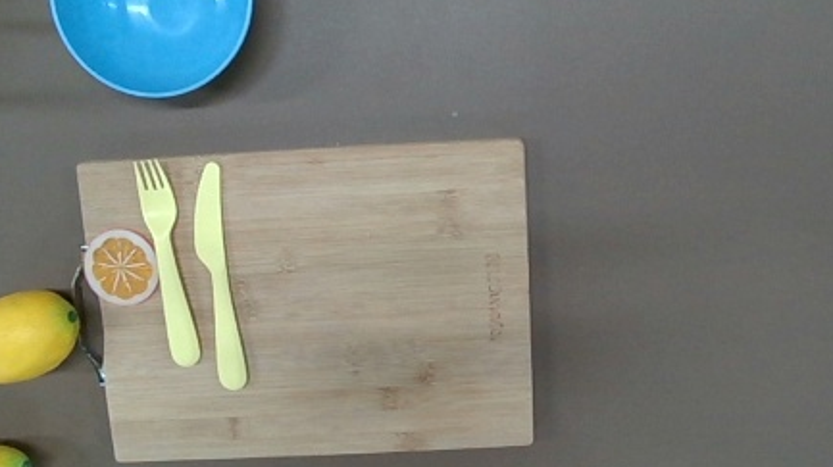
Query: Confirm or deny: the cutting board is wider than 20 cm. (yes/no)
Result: yes
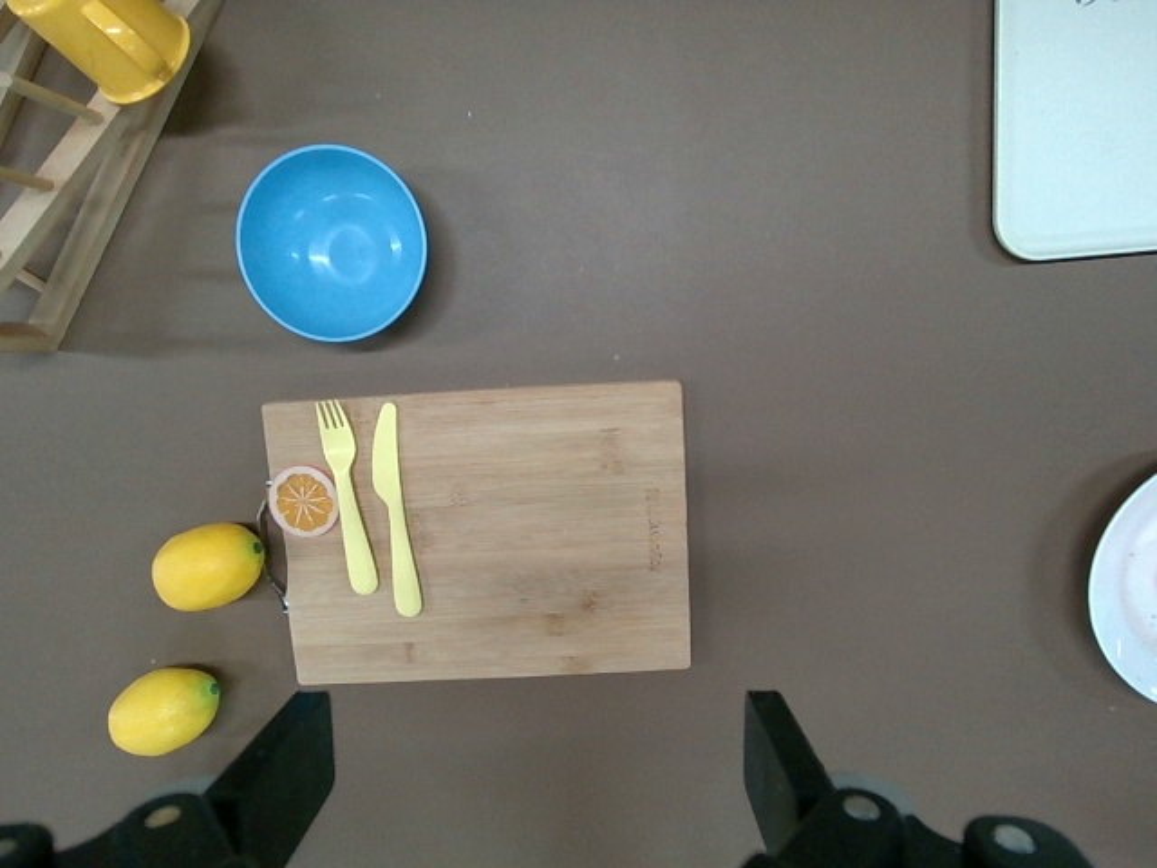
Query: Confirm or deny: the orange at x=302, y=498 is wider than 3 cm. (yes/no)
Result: yes
